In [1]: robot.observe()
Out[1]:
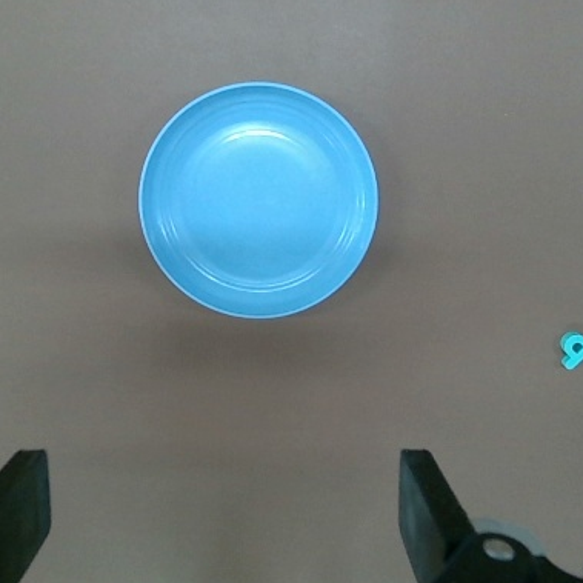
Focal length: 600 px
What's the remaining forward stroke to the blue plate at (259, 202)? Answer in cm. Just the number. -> 35.7
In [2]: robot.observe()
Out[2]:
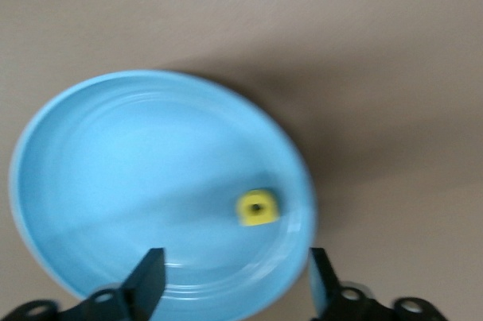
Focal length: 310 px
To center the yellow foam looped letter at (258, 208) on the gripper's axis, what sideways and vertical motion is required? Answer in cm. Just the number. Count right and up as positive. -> 1.1, 1.0
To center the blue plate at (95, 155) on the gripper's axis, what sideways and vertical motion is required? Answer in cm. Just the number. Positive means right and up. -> -10.4, 4.9
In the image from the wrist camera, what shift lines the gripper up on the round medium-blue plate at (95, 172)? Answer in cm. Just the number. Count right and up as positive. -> -10.6, 3.7
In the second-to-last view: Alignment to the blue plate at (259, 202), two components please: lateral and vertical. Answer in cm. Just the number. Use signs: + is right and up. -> 0.6, 6.1
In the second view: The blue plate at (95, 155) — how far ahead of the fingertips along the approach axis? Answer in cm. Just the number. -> 5.6
